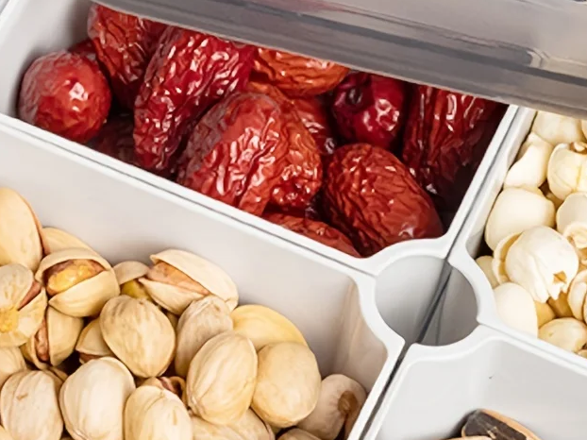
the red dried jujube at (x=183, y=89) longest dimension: 3.0 centimetres.
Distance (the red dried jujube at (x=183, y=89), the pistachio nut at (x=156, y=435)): 7.8 centimetres.
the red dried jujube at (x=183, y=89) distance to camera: 49.1 centimetres.
